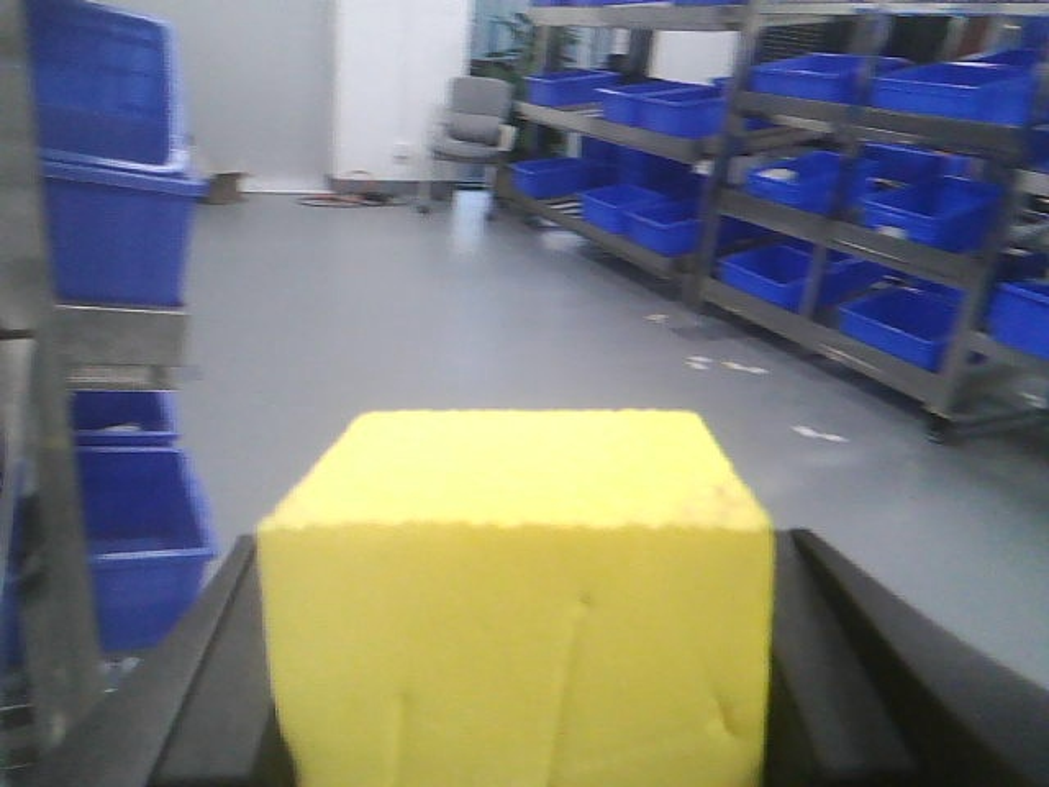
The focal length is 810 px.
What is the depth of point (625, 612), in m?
0.077
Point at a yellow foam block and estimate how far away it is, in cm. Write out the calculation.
Location: (517, 615)
Edges: (263, 598), (772, 598)
Apparent size = 772 - 263 = 509 px
Physical size: about 5.0 cm
Depth = focal length * physical size / apparent size = 810 * 5.0 / 509 = 8.0 cm
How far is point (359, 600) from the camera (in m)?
0.077
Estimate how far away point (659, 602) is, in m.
0.077
